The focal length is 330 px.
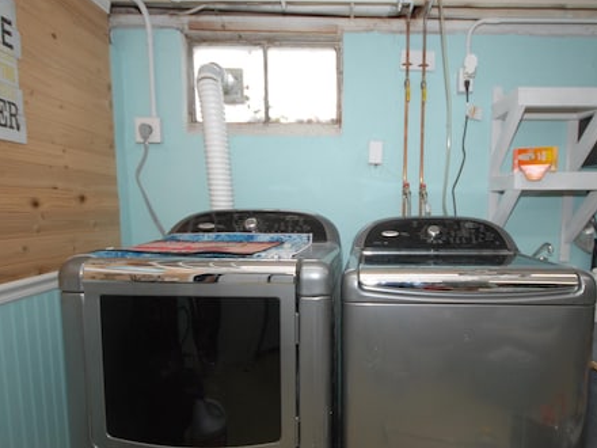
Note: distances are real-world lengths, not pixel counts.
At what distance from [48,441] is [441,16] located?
7.79 feet

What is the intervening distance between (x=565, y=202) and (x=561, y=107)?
50 cm

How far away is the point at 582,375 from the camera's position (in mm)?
767

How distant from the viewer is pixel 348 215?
167 centimetres

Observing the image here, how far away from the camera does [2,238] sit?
123cm

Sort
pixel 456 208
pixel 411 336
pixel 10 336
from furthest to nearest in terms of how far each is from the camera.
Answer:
pixel 456 208 → pixel 10 336 → pixel 411 336

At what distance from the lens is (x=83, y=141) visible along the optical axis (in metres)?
1.58

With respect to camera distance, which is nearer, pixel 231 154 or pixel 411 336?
pixel 411 336

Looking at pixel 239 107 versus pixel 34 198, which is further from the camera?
pixel 239 107

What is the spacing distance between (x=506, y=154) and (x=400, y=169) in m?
0.54

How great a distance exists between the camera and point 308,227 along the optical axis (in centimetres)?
141

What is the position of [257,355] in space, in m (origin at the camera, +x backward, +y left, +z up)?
(-0.85, 0.10, -0.33)

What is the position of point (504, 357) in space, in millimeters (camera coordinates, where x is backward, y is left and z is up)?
(-779, -535, -347)

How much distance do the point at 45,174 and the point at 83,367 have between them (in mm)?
806

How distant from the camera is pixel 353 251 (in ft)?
3.98

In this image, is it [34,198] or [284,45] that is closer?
[34,198]

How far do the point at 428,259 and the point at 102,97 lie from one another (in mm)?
1621

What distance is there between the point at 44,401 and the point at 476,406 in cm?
153

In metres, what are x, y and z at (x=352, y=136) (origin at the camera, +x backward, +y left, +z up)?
(-1.65, -0.28, 0.43)

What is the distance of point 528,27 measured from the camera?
4.97 ft

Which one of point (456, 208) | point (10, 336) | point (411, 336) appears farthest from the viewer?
point (456, 208)

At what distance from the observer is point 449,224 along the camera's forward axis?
1.25m

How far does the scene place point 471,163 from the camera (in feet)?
5.15
